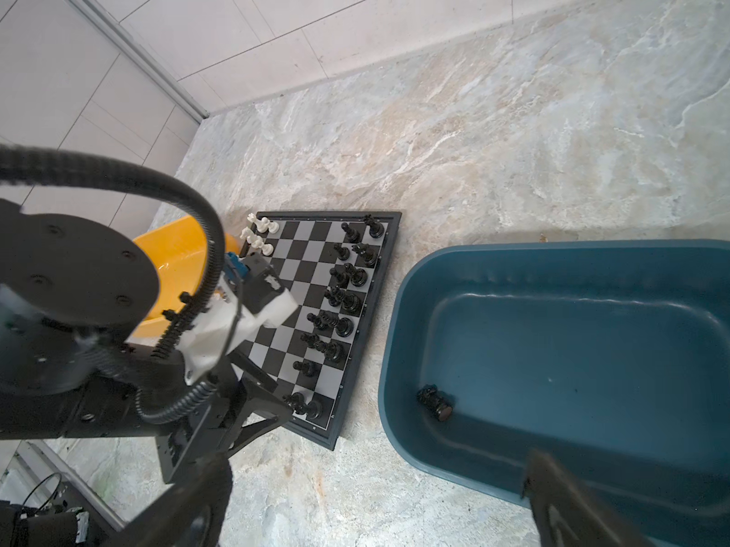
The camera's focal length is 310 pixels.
- depth order the teal tray at pixel x=404, y=295 vs point x=239, y=187 - farther: point x=239, y=187
- point x=600, y=395 distance from lens: 0.223 m
- depth order point x=555, y=106 vs point x=422, y=452 - farther: point x=555, y=106
- range offset point x=264, y=485 behind point x=12, y=327: 0.205 m
- depth reading for point x=670, y=202: 0.257 m
- the teal tray at pixel x=404, y=295 → point x=422, y=452 length: 0.118 m
